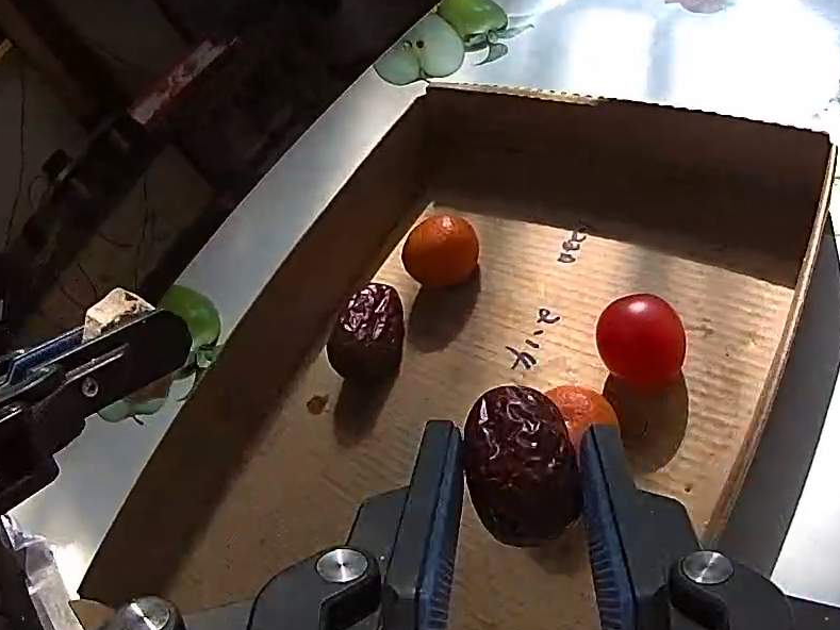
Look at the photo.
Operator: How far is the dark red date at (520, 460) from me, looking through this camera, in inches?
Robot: 4.5
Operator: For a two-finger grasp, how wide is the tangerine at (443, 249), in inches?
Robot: 1.2
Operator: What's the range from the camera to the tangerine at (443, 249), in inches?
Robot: 10.3
